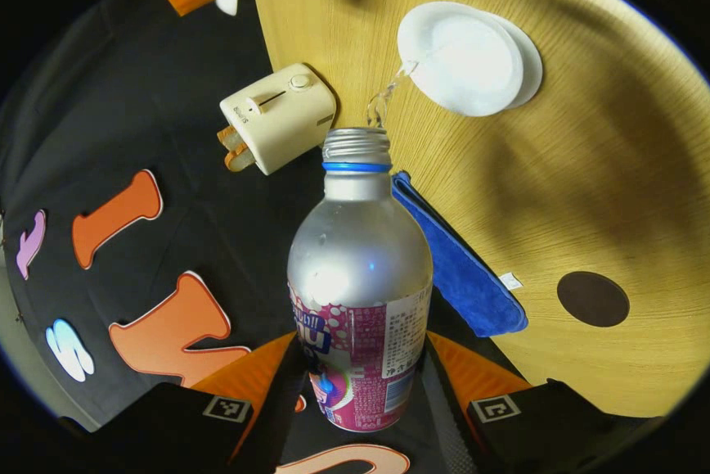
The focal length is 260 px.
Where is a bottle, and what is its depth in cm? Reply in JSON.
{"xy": [359, 276], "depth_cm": 8.6}
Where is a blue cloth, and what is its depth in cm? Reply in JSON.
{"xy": [463, 273], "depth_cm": 36.6}
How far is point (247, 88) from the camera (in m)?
0.315
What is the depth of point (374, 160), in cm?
9.1
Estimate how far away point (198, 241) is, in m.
0.413
